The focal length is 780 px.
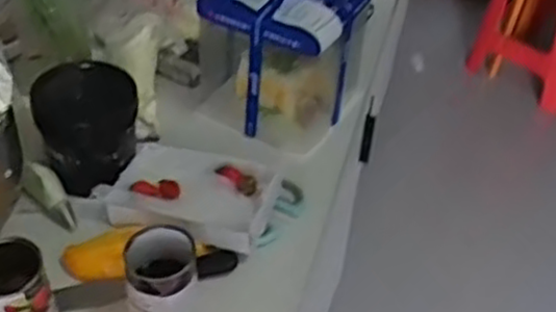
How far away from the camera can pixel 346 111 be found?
1.166m

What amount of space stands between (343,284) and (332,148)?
70.8 centimetres

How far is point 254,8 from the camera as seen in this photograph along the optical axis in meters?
0.984

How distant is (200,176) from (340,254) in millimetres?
815

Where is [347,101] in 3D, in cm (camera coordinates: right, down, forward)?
(10.3, -8.2, 115.8)

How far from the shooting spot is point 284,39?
96.4 cm

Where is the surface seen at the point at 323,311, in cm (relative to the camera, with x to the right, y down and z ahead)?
(10.3, 35.4, 178.6)

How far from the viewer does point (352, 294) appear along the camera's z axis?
179.7 cm

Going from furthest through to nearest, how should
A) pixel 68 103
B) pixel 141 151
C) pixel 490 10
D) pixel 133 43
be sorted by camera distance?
pixel 490 10, pixel 133 43, pixel 141 151, pixel 68 103

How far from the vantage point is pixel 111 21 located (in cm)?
120.7

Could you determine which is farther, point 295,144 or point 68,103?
point 295,144

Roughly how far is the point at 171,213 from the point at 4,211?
0.624 feet

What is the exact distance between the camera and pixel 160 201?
3.108 ft

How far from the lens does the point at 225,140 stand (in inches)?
43.46

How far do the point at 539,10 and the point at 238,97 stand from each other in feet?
5.328

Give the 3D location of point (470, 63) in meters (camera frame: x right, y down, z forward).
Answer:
(0.687, -0.330, 2.785)

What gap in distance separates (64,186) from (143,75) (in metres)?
0.251

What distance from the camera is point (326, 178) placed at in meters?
1.103

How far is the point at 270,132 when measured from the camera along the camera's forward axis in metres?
1.113

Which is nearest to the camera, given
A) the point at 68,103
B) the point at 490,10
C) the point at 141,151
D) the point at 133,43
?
the point at 68,103

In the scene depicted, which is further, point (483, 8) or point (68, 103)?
point (483, 8)

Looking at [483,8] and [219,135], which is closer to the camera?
[219,135]

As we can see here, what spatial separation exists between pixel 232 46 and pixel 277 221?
0.302 metres
